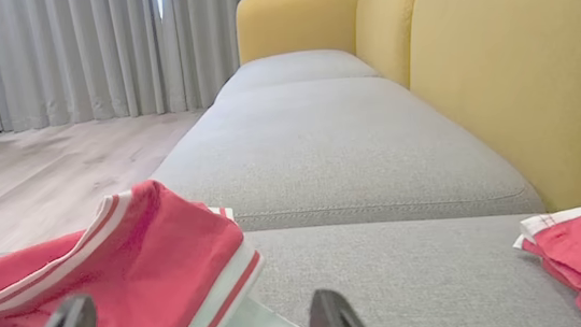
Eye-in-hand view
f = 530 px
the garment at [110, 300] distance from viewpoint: 9in
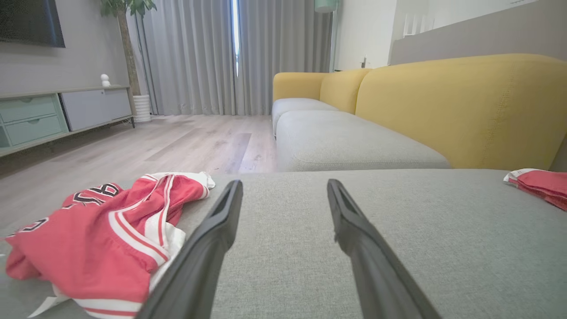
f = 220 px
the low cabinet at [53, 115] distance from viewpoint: 63in
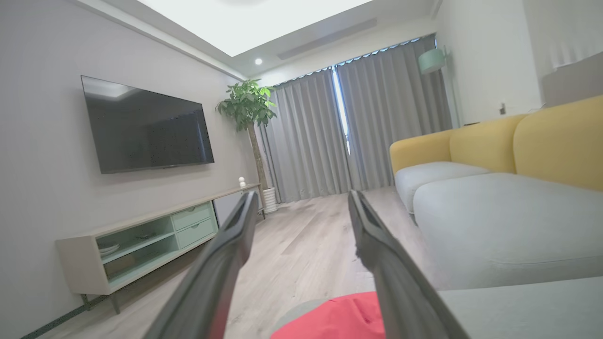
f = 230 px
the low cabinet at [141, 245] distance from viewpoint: 61in
